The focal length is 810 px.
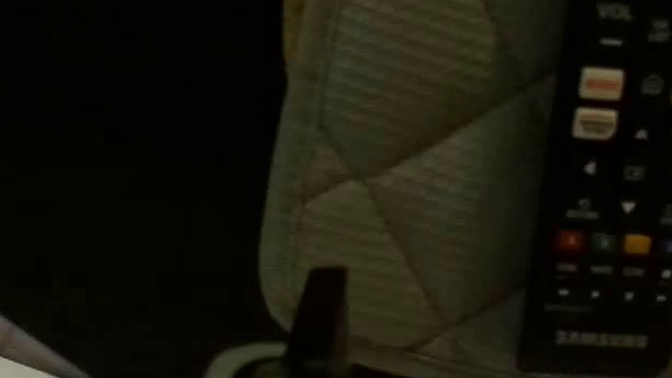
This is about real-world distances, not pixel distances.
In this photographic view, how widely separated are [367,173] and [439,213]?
0.02 m

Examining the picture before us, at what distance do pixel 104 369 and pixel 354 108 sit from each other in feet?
0.38

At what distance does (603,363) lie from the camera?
22.1 cm

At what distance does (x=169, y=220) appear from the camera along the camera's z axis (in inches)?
9.53

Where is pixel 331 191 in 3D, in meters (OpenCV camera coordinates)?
(-0.001, 0.001, 0.226)

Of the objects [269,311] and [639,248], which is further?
[269,311]

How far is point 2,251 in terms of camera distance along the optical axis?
0.25 meters

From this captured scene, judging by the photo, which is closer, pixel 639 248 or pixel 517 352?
pixel 639 248

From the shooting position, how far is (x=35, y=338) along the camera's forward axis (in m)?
0.26

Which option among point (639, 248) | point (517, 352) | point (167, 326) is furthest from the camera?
point (167, 326)

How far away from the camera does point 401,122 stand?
0.722 feet

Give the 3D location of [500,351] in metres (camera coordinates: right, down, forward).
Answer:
(0.050, 0.049, 0.240)

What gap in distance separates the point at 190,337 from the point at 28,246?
0.05 meters

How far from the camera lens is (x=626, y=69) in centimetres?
19.3

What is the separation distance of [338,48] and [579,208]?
0.248ft

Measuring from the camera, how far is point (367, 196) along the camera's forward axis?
0.23 metres

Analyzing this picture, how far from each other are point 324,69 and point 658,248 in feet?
0.33

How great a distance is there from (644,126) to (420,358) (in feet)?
0.32

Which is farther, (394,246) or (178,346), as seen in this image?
(178,346)

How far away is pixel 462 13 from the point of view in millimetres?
212

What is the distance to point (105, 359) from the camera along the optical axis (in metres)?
0.26

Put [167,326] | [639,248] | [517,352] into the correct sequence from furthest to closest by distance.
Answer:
[167,326] → [517,352] → [639,248]

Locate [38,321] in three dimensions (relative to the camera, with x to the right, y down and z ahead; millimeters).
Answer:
(-90, 41, 254)
